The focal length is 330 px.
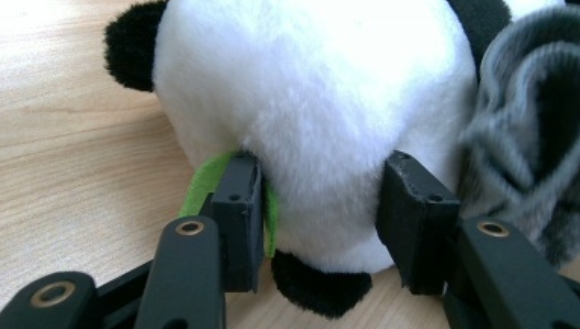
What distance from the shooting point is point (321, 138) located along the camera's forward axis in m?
0.087

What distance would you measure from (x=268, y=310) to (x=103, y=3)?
7.62 inches

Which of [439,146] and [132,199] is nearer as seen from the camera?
[439,146]

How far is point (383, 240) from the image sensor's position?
0.093m

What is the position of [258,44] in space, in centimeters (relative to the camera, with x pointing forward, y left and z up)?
(8.6, 0.8, 3.1)

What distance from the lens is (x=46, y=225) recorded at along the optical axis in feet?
0.391

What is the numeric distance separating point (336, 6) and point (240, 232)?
6.3 cm

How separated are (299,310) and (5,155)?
13.5 cm

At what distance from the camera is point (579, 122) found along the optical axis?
0.343ft

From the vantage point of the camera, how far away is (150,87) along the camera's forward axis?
12.7 centimetres

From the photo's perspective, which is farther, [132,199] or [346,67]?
[132,199]

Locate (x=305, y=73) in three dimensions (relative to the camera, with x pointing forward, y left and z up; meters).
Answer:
(0.085, -0.004, 0.023)

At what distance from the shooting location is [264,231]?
0.098 metres

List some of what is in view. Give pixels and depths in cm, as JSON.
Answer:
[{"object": "green tag", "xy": [206, 181], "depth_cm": 10.1}]

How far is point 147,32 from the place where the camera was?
0.361 ft

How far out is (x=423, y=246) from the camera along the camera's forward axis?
0.241 feet

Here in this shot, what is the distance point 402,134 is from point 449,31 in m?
0.036

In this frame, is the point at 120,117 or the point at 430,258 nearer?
the point at 430,258
